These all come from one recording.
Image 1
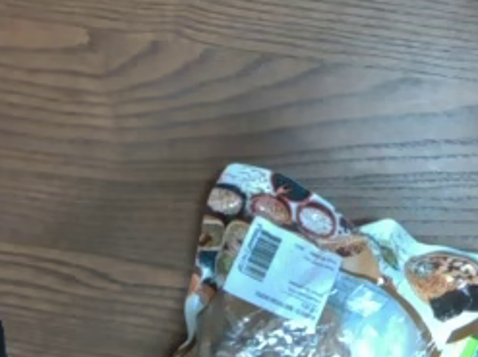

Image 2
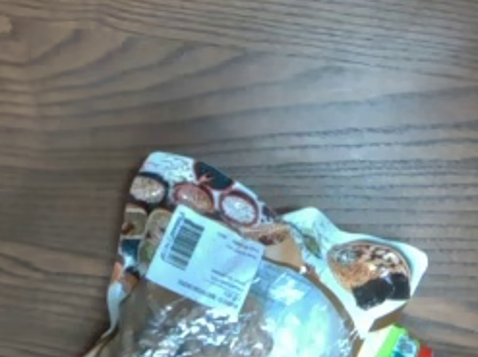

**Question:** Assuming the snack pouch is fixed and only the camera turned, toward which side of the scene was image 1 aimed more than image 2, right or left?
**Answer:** Left

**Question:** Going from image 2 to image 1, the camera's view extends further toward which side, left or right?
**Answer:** Left

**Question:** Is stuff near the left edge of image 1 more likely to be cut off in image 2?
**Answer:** Yes

